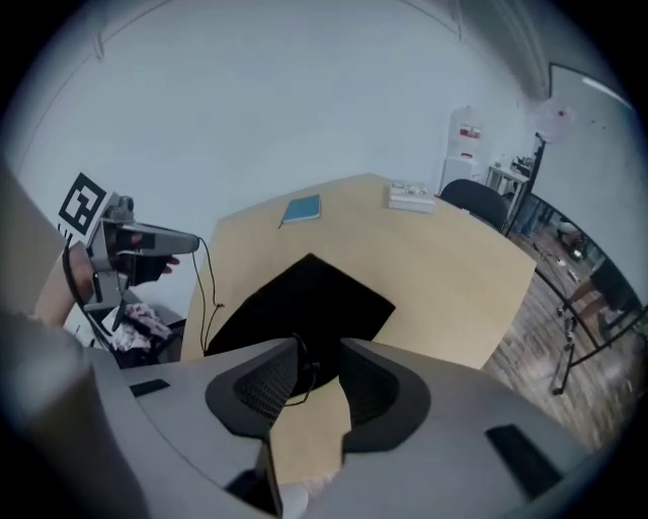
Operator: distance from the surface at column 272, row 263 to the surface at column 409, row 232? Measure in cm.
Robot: Around 39.4cm
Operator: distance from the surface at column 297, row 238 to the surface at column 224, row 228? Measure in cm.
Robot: Around 41.5cm
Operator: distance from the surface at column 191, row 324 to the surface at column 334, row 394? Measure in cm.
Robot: Around 35.3cm
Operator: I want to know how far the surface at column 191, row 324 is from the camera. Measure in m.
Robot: Around 0.293m
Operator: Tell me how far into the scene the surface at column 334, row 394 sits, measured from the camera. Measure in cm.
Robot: Around 18.3cm
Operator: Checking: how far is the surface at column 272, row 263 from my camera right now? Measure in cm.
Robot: Around 39.7cm
